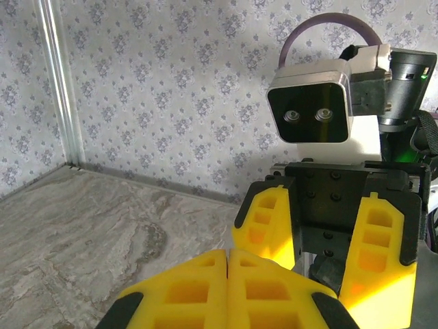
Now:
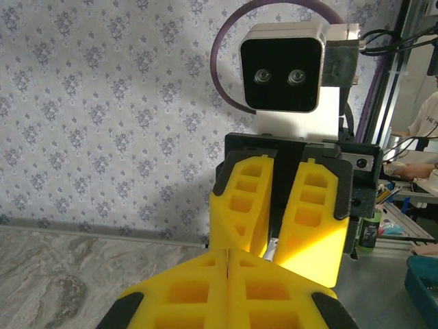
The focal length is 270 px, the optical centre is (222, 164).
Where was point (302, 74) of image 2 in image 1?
moved
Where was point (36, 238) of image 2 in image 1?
[125, 187]
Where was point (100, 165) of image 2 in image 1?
[181, 127]
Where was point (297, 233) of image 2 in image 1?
moved
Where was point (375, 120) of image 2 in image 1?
out of view
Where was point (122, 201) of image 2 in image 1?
[197, 162]
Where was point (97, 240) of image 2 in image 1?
[174, 196]
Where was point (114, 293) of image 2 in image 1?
[190, 244]
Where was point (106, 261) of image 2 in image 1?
[182, 215]
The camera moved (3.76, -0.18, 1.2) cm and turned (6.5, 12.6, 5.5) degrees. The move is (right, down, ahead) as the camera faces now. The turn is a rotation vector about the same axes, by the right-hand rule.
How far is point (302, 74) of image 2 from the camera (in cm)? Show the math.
Same point in image 1: it moved, so can't triangulate
Estimated depth ≈ 13.8 cm
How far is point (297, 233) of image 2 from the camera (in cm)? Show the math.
Same point in image 1: it moved, so can't triangulate
Estimated depth ≈ 10.6 cm
